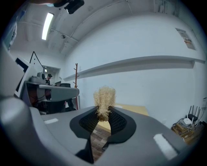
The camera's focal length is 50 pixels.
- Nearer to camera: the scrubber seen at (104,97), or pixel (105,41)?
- the scrubber seen at (104,97)
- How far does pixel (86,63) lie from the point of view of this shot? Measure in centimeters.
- 116.4 centimeters
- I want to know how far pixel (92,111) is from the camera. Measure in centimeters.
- 7.9 centimeters
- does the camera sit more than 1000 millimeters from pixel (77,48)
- yes
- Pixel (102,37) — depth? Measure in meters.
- 0.943 meters
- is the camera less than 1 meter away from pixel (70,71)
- no
